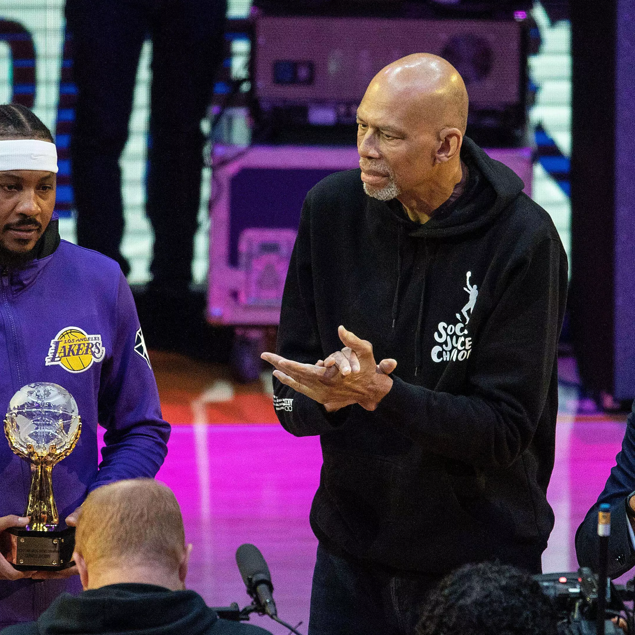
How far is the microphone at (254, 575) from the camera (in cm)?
1078.8
